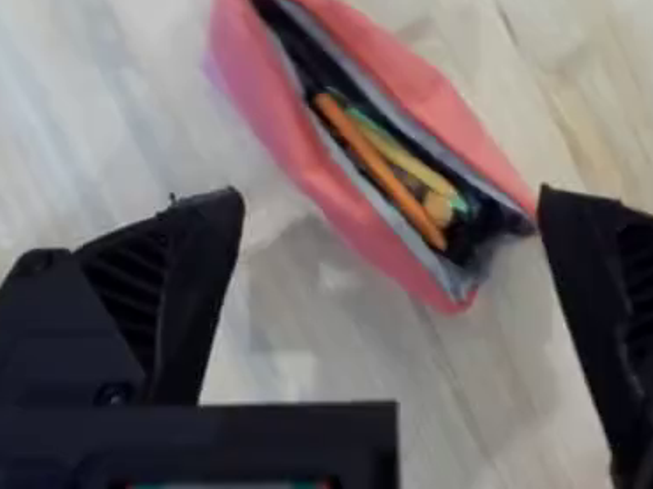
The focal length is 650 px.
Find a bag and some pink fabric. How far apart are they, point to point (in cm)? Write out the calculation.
Bag: at (366, 126), depth: about 37.7 cm
Pink fabric: at (244, 64), depth: about 34.2 cm
Difference across the image: about 7.0 cm
Depth difference = 37.7 - 34.2 = 3.5 cm
Total distance = sqrt(difference across the image^2 + depth difference^2) = sqrt(7.0^2 + 3.5^2) = 7.8 cm
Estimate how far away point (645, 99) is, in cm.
43.1
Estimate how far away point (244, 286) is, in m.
0.41
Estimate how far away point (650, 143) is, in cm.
43.1
